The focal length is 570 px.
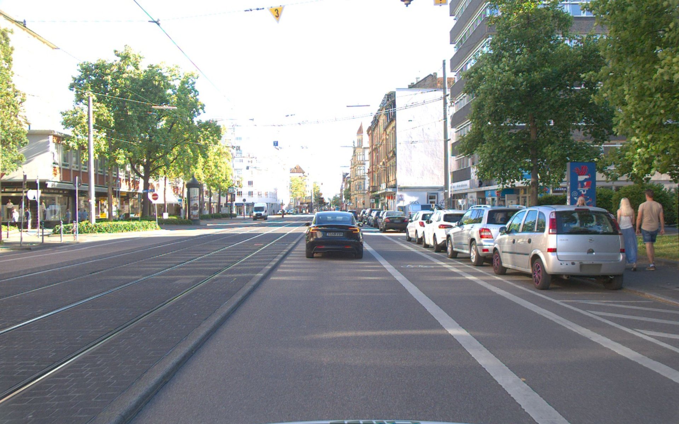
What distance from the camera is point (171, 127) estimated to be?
6211 centimetres

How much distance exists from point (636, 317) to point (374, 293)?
4.42m

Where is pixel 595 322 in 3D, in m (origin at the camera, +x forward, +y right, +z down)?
(8.00, 3.50, 1.52)

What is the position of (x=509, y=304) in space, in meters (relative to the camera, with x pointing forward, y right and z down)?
(9.53, 2.74, 1.53)

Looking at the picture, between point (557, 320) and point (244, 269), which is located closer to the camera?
point (557, 320)

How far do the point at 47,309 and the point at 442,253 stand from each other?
1317 cm

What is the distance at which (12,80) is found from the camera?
45.2 m

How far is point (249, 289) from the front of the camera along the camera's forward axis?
1071cm

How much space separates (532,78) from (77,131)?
3742 centimetres

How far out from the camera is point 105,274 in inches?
552

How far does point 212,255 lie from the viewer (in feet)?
62.1

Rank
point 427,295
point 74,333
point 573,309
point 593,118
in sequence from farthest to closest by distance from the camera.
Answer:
1. point 593,118
2. point 427,295
3. point 573,309
4. point 74,333

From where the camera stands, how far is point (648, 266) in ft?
46.4

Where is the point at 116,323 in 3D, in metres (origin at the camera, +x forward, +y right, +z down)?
(7.95, -3.18, 1.52)

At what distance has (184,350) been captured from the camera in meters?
6.26

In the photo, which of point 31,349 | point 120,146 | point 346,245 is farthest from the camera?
point 120,146

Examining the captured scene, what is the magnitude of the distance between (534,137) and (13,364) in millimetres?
25745

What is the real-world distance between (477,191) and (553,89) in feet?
85.2

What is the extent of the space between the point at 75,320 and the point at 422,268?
919cm

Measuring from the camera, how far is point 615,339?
6.98 meters

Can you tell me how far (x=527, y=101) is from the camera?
26.1 m

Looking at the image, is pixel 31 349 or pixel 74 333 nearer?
pixel 31 349

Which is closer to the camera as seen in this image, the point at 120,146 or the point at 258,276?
the point at 258,276
